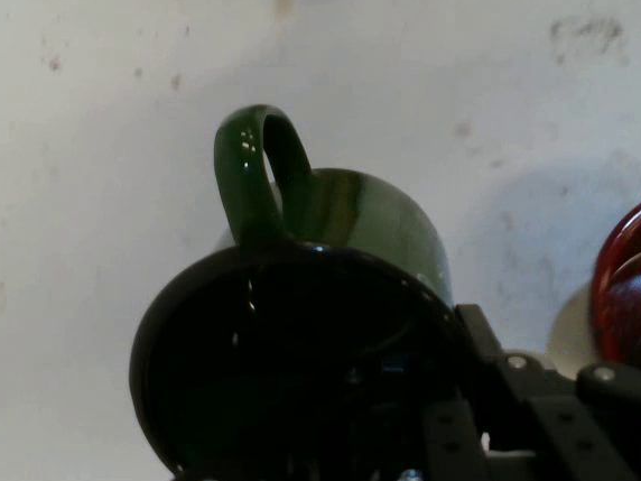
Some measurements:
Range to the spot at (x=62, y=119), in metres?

0.446 m

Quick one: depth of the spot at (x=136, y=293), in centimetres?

40.7 cm

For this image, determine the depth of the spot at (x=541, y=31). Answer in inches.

14.5 in

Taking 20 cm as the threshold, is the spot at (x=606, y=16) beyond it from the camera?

yes

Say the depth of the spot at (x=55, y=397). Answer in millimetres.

410 mm

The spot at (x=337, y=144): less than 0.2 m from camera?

no

